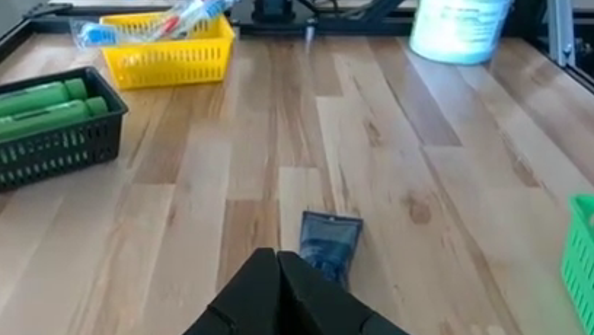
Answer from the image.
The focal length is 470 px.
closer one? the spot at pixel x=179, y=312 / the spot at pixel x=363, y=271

spot at pixel x=179, y=312

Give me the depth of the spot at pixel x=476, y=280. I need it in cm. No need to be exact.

33

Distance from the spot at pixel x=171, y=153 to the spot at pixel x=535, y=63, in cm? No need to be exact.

50

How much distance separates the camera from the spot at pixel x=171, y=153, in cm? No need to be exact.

43

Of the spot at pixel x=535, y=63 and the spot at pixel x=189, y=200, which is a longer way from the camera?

spot at pixel x=535, y=63

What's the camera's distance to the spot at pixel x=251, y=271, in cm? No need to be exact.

9

